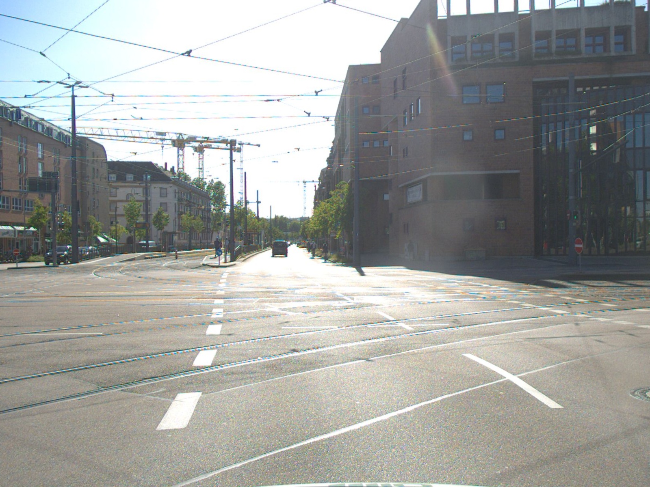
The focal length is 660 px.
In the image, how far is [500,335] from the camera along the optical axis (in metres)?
10.6

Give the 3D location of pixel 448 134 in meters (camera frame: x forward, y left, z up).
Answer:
(50.55, -9.59, 8.09)

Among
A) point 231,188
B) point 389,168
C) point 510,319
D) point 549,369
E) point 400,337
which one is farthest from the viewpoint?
point 389,168

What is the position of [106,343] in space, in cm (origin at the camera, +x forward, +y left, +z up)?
(1081, 355, -155)

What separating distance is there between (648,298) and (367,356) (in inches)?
412

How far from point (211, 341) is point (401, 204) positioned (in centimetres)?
5540

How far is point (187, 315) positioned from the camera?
1514 centimetres

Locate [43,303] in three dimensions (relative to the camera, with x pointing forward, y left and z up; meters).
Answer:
(18.66, 7.88, -1.61)

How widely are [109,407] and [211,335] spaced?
4782mm

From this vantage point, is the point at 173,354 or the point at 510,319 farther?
the point at 510,319

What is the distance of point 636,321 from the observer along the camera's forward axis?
38.8 ft

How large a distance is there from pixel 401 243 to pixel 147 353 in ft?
174

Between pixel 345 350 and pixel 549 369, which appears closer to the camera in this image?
pixel 549 369

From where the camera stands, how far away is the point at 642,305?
14.9 meters

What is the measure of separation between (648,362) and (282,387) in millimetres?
4456

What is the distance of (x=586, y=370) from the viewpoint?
24.4 feet

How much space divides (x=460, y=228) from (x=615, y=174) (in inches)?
460

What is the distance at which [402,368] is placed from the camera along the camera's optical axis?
312 inches

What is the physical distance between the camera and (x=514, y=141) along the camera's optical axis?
4955 cm

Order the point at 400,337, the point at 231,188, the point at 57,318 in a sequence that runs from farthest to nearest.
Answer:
the point at 231,188 → the point at 57,318 → the point at 400,337

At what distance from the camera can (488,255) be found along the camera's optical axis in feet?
164

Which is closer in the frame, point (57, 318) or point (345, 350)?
point (345, 350)

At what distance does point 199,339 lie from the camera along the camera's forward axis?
11340 millimetres
